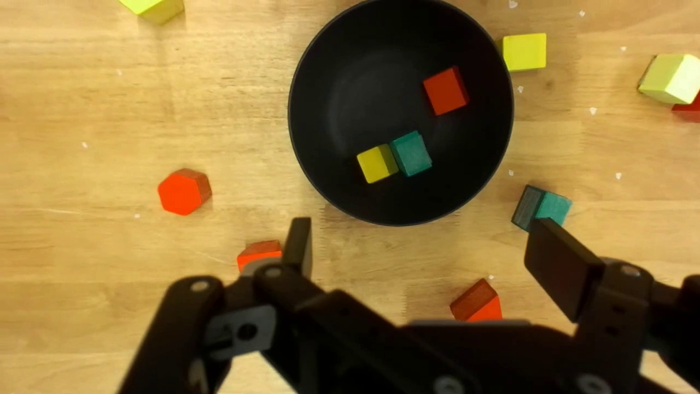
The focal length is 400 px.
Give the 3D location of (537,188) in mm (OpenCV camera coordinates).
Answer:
(169, -10, 363)

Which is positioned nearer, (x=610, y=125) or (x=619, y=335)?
(x=619, y=335)

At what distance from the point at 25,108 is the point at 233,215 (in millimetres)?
207

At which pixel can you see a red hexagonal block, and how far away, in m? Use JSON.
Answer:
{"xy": [182, 192], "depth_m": 0.350}

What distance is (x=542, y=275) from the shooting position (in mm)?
150

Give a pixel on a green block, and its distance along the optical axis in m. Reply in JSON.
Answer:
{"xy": [412, 153], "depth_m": 0.342}

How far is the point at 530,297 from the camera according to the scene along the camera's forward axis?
41.0 centimetres

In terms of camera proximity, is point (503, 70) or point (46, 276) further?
point (46, 276)

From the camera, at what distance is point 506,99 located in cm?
30.6

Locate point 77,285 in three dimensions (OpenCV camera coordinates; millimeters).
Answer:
(-271, 85, 399)

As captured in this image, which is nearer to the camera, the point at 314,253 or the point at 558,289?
the point at 558,289

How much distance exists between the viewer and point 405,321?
0.41 metres

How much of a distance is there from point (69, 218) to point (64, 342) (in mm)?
135

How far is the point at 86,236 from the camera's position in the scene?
0.39 meters

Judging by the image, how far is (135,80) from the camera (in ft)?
1.18

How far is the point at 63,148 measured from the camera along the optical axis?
1.214 ft

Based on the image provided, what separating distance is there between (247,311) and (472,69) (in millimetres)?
283

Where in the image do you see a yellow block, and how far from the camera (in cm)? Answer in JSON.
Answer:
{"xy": [376, 164], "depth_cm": 36.4}

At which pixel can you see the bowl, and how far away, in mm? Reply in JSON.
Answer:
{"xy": [360, 71], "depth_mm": 353}

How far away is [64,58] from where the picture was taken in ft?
1.16

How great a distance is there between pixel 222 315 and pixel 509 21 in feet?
1.17
